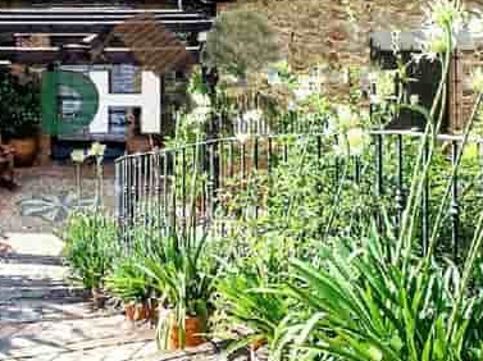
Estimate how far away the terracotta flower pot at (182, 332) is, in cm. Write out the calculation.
Opposite edges: (157, 331), (206, 331)
Real span ~ 28.7 cm
Span in pixels = 206 - 157 = 49 px
Focal length ~ 730 px
Distance from the camera = focal length * real span / span in pixels = 730 * 28.7 / 49 = 427.6 cm
